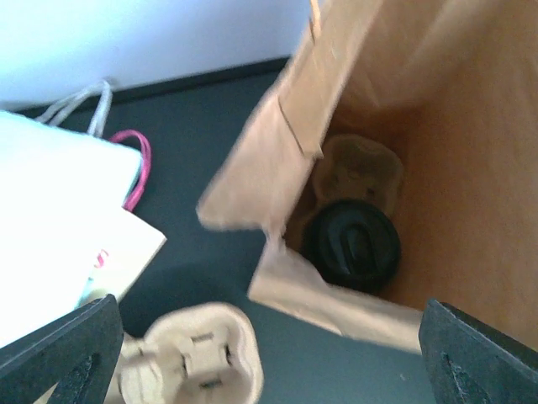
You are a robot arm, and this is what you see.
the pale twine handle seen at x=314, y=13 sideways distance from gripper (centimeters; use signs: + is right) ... +1.6
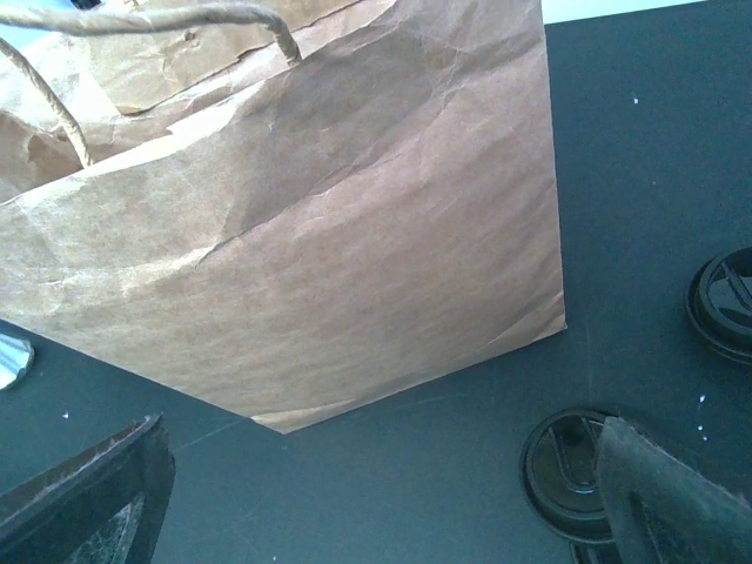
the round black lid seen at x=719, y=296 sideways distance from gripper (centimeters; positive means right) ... +23.0
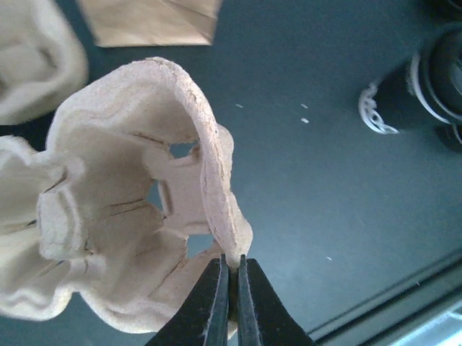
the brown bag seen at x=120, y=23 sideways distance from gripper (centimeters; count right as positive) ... -10.9
